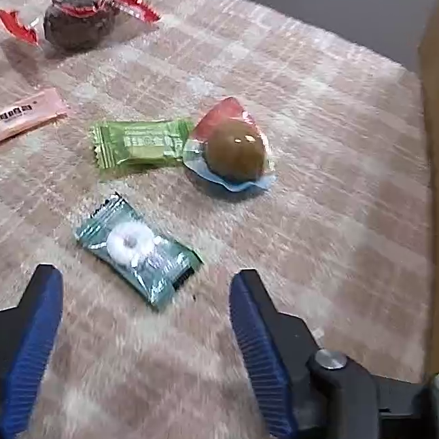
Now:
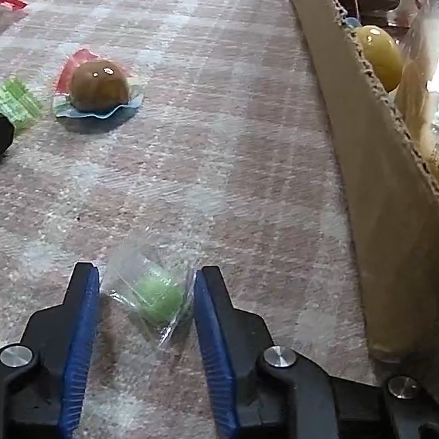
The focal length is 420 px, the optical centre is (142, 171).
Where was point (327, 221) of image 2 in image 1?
[410, 352]
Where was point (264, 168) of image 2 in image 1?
[371, 286]
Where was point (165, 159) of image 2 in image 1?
[286, 253]
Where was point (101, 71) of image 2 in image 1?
[243, 138]
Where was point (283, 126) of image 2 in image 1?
[396, 244]
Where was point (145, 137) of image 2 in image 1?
[271, 223]
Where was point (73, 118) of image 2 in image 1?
[202, 178]
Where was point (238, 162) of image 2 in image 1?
[351, 274]
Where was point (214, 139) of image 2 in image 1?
[335, 243]
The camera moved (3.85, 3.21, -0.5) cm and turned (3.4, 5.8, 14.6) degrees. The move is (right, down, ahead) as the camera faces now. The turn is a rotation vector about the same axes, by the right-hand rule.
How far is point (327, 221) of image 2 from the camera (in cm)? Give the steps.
In image 1: (410, 352)
Lens distortion: too large to triangulate
Depth ≈ 13.4 cm
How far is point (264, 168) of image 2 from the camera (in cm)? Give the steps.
In image 1: (371, 286)
Lens distortion: too large to triangulate
Depth ≈ 15.2 cm
